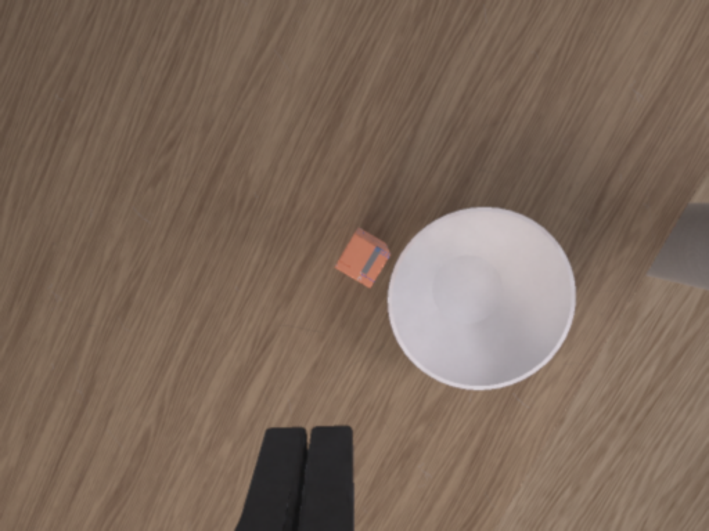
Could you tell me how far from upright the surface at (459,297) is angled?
90°
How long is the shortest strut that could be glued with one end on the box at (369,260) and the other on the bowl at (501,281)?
0.4 inches
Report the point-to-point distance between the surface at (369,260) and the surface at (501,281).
5.5 inches
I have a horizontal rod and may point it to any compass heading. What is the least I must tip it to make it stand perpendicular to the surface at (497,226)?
35°
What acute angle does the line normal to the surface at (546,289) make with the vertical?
53°
